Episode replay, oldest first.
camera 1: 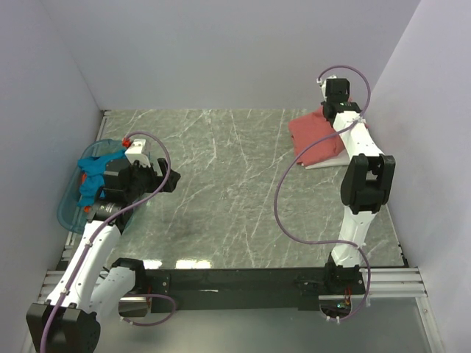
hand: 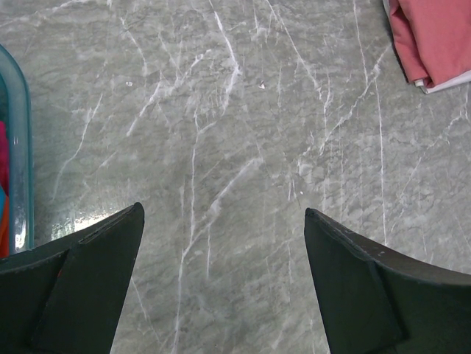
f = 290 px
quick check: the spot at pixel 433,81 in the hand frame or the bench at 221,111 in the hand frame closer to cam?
The bench at 221,111 in the hand frame.
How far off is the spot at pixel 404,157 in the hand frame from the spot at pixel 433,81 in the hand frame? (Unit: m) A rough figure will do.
0.15m.
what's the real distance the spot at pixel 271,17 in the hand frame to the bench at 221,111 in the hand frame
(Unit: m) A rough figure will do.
0.19m.
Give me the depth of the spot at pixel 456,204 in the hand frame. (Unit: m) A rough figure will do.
0.48m.
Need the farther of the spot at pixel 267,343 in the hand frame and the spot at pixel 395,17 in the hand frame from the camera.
The spot at pixel 395,17 in the hand frame.
